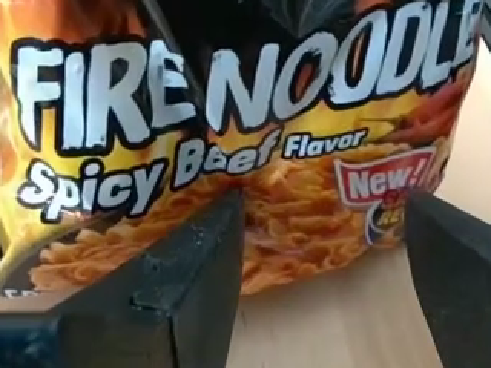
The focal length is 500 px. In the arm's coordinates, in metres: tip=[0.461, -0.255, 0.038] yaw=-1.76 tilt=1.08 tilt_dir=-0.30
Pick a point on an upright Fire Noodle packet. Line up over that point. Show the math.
Upright Fire Noodle packet: at (246, 74)
Where the gripper would land: (326, 210)
Offset right in the picture ≈ -0.023 m
Offset up in the picture ≈ 0.008 m
Picture right, in the arm's axes = (cos(yaw), sin(yaw)) = (cos(-1.76), sin(-1.76)) = (-0.188, -0.982)
Picture up, in the arm's axes = (-sin(yaw), cos(yaw)) = (0.982, -0.188)
Move = offset right × picture right + offset up × picture up = -0.023 × (-0.188, -0.982) + 0.008 × (0.982, -0.188) = (0.012, 0.021) m
Target = tip + move = (0.461, -0.255) + (0.012, 0.021) = (0.473, -0.234) m
Distance to move = √(0.012² + 0.021²) = 0.024 m
Lined up before moving (within 0.02 m)? 0.024 ≥ 0.02, so no
